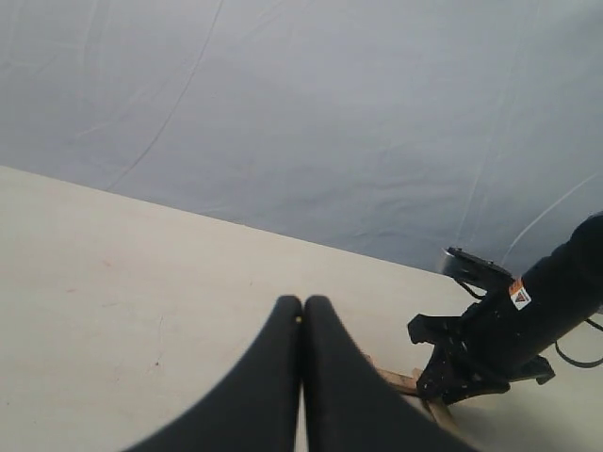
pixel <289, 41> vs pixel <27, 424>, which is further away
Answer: pixel <289, 41>
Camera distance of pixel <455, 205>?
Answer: 91.9 cm
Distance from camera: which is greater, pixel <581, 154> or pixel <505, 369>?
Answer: pixel <581, 154>
